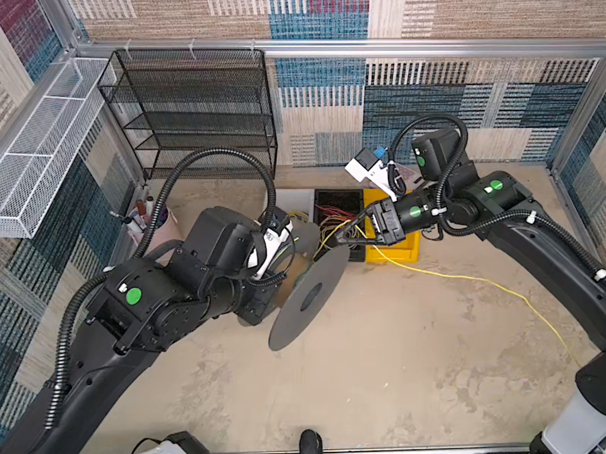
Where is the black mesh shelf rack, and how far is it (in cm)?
(165, 99), 108.5 cm
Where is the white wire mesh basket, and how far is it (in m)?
(17, 196), 0.718 m
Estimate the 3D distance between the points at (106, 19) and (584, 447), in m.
1.146
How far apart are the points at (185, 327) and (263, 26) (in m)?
0.742
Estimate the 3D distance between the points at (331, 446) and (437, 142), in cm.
57.2
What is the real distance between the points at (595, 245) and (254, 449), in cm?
94.4
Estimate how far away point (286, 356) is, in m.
0.894
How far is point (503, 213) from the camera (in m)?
0.528
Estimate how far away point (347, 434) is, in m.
0.798
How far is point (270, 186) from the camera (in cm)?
50.8
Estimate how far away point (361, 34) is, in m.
0.975
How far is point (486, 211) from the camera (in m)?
0.540
